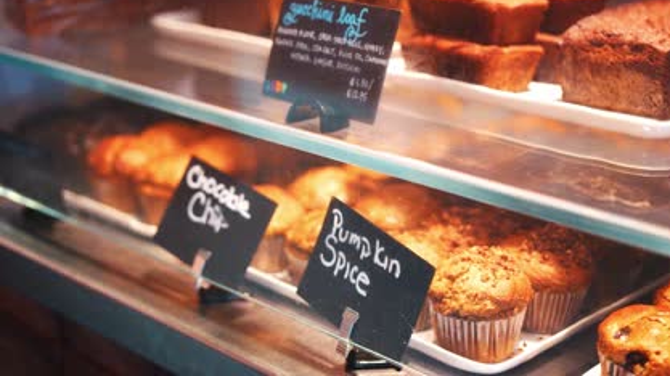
Q: Tell me if the pumpkin spice muffin at pixel [479, 304] would slide into a 16 cm opening without touching the sides. Return a boolean.
A: true
Q: Could you estimate how far the pumpkin spice muffin at pixel [479, 304] is from the camera? No need to be exact.
A: about 108 cm
